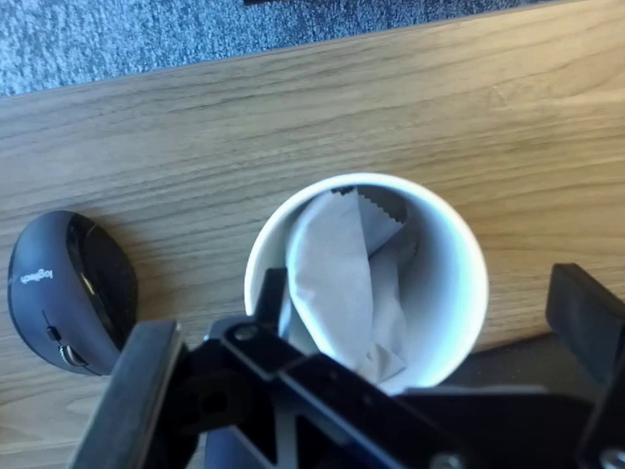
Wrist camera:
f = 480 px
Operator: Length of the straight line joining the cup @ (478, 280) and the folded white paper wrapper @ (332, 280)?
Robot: 2.2 inches.
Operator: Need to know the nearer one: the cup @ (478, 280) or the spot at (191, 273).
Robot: The cup @ (478, 280).
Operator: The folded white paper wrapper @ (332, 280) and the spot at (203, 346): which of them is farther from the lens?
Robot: The folded white paper wrapper @ (332, 280).
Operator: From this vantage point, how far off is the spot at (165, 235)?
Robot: 11.7 inches.
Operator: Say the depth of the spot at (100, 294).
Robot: 10.9 inches.
